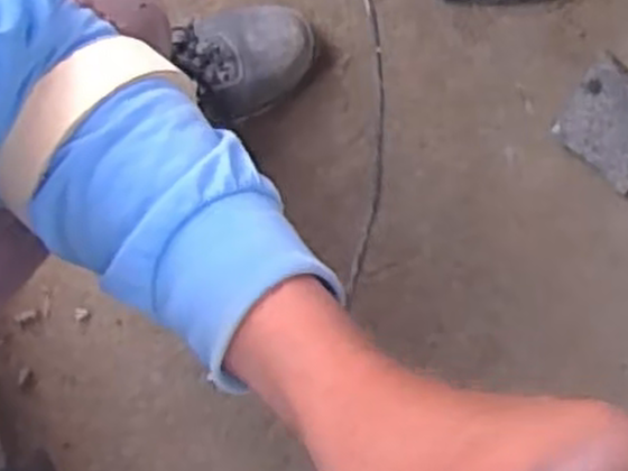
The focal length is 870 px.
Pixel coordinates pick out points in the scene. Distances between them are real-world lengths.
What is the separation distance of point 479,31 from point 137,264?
711mm

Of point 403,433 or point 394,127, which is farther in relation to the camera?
point 394,127

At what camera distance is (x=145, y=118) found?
0.347 m

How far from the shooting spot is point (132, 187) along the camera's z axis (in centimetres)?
33.5

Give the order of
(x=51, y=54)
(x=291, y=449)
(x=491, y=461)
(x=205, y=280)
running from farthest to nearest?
1. (x=291, y=449)
2. (x=51, y=54)
3. (x=205, y=280)
4. (x=491, y=461)

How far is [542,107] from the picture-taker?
0.929 metres

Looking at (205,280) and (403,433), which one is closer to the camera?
(403,433)

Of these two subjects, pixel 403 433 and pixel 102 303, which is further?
pixel 102 303

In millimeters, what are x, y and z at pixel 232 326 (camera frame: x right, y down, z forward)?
(-28, 31, 307)

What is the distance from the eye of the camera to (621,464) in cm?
25.2

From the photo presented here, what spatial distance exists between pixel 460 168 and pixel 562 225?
12.5 cm

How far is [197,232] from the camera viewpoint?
0.317m

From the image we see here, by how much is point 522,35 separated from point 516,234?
0.221 m

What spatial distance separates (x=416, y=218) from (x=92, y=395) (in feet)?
1.261

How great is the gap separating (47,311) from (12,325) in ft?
0.125

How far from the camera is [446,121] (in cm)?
94.7

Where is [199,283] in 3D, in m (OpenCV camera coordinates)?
(-0.040, 0.016, 0.311)

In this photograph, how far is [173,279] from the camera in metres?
0.319

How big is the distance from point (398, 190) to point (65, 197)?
61.7cm

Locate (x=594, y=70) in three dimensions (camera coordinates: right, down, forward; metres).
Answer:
(0.302, -0.177, 0.912)

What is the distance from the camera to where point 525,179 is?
3.008 ft

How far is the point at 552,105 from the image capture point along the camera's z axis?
0.923 meters

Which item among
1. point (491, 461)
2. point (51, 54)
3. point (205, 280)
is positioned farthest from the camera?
point (51, 54)
